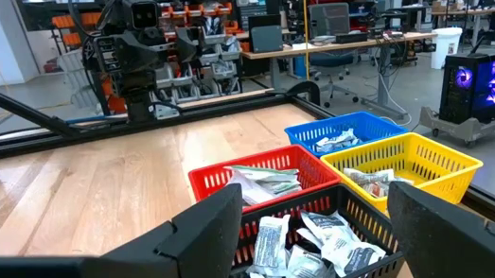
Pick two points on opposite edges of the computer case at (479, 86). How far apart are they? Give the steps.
True size ~ 50.0 cm
Endpoints: (479, 54), (479, 121)
Apparent size = 121 - 54 = 67 px
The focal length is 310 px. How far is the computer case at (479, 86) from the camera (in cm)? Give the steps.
Distance = focal length * true size / apparent size = 310 * 50.0 / 67 = 231.3 cm
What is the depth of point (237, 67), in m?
2.395
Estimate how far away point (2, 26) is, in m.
4.155
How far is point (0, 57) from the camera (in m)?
4.207
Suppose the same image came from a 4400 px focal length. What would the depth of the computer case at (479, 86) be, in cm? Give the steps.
Distance = focal length * true size / apparent size = 4400 * 50.0 / 67 = 3283.6 cm
